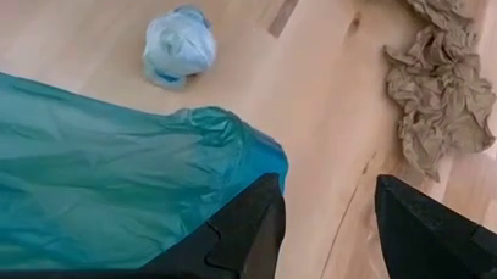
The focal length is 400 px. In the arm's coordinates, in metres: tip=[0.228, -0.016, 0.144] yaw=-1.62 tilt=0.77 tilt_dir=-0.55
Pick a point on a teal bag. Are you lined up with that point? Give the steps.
Teal bag: at (60, 182)
Spot straight below the gripper: (207, 226)
Offset right in the image ≈ -0.077 m
Offset up in the image ≈ 0.013 m
Image right, in the arm's axes = (cos(yaw), sin(yaw)) = (cos(-1.62), sin(-1.62)) = (-0.049, -0.999)
Image up, in the arm's axes = (-sin(yaw), cos(yaw)) = (0.999, -0.049)
Move = offset right × image right + offset up × image up = -0.077 × (-0.049, -0.999) + 0.013 × (0.999, -0.049) = (0.017, 0.076) m
Goal = tip + move = (0.228, -0.016) + (0.017, 0.076) = (0.245, 0.060) m
Distance to move = √(0.017² + 0.076²) = 0.078 m
Lined up (within 0.02 m)? 0.078 ≥ 0.02, so no
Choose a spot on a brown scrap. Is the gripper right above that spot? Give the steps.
Brown scrap: at (440, 90)
Spot straight below the gripper: (207, 226)
Offset right in the image ≈ 0.174 m
Offset up in the image ≈ 0.110 m
Image right, in the arm's axes = (cos(yaw), sin(yaw)) = (cos(-1.62), sin(-1.62)) = (-0.049, -0.999)
Image up, in the arm's axes = (-sin(yaw), cos(yaw)) = (0.999, -0.049)
Move = offset right × image right + offset up × image up = 0.174 × (-0.049, -0.999) + 0.110 × (0.999, -0.049) = (0.101, -0.179) m
Goal = tip + move = (0.228, -0.016) + (0.101, -0.179) = (0.329, -0.195) m
Distance to move = √(0.101² + (-0.179)²) = 0.206 m
Lined up (within 0.02 m)? 0.206 ≥ 0.02, so no
